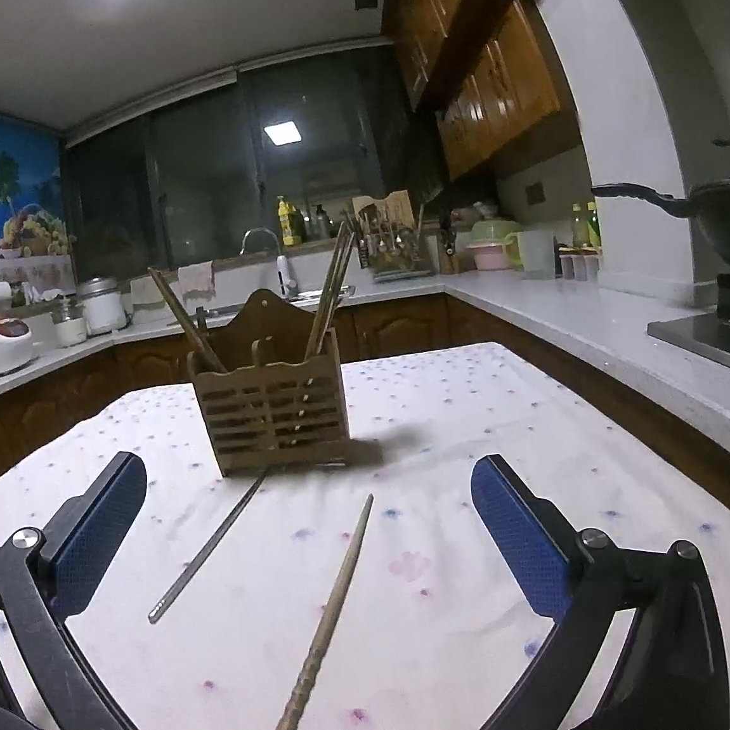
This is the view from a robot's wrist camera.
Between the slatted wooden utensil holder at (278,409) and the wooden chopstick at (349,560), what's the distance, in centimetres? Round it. 17 cm
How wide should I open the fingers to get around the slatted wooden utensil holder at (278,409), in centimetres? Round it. 15 cm
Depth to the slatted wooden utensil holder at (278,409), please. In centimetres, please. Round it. 38 cm
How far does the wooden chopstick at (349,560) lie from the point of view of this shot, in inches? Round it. 10 in
